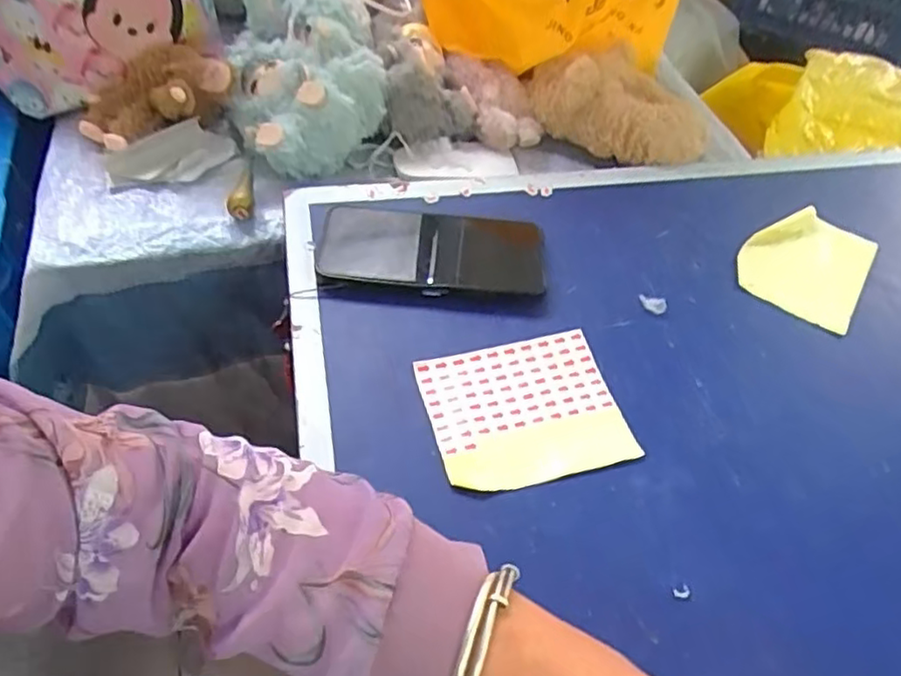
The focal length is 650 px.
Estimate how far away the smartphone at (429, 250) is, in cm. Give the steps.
Edge pixels: (317, 243), (544, 263)
True span parallel to the image plane ≈ 17.2 cm
Span in the image = sqrt((544 - 317)^2 + (263 - 243)^2) = 228 px
Distance from the camera = focal length * true span / span in the image = 650 * 17.2 / 228 = 49.0 cm
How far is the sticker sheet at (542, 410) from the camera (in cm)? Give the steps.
Edge pixels: (433, 437), (610, 393)
True span parallel to the image plane ≈ 11.7 cm
Span in the image = sqrt((610 - 433)^2 + (437 - 393)^2) = 182 px
Distance from the camera = focal length * true span / span in the image = 650 * 11.7 / 182 = 41.8 cm
